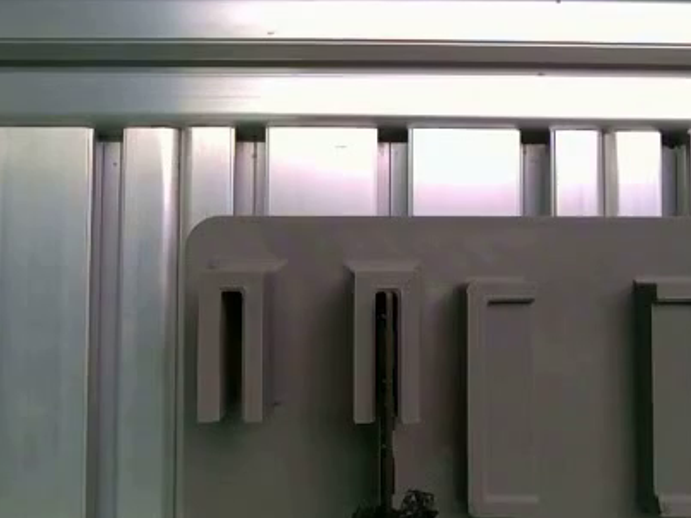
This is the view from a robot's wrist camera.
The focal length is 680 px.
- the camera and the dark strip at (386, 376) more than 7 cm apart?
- yes
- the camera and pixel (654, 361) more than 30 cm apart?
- no
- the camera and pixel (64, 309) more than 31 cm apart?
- no
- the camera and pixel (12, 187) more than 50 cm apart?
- no
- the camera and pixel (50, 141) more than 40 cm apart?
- no
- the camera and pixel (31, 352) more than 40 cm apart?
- no
